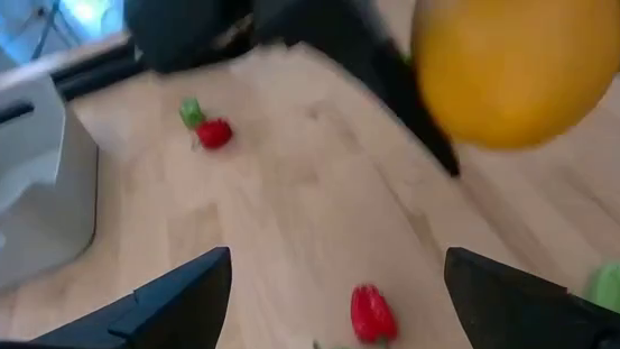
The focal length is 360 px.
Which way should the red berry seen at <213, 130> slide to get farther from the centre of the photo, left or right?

left

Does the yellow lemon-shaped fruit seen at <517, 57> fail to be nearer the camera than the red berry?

no

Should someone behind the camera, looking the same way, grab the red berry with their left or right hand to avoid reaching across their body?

left

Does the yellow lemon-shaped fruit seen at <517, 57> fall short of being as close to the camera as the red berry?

no

